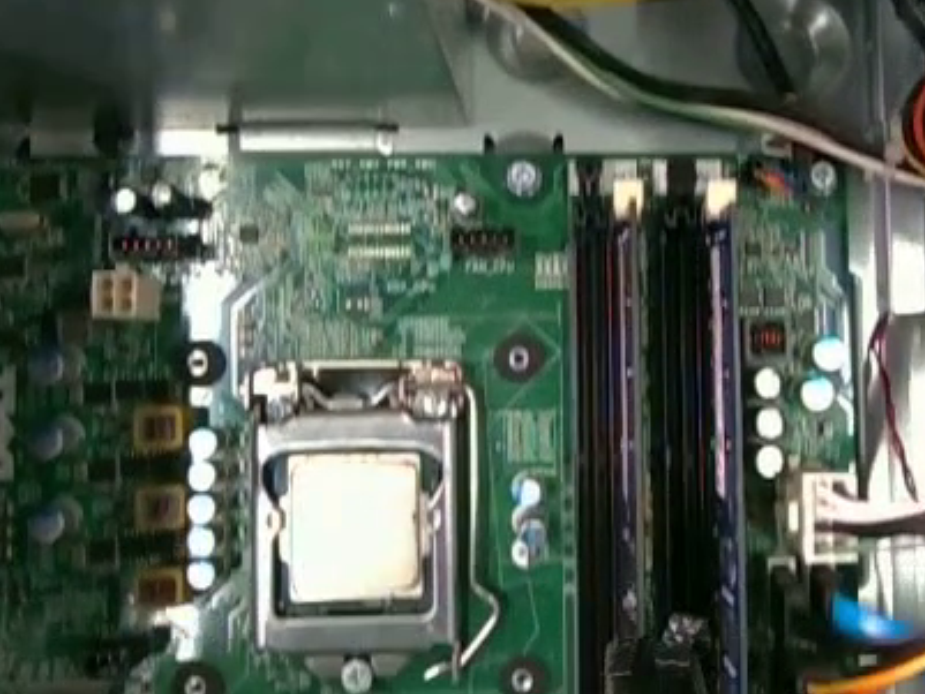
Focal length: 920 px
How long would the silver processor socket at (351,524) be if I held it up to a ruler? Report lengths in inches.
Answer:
Approx. 2.6 in
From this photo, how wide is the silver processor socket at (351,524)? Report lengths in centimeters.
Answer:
Approx. 4.6 cm
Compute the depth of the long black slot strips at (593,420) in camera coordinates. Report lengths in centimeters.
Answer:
Approx. 21.3 cm
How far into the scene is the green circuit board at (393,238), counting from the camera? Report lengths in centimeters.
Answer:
Approx. 21.8 cm
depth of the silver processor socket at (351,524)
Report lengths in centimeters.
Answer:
Approx. 20.7 cm
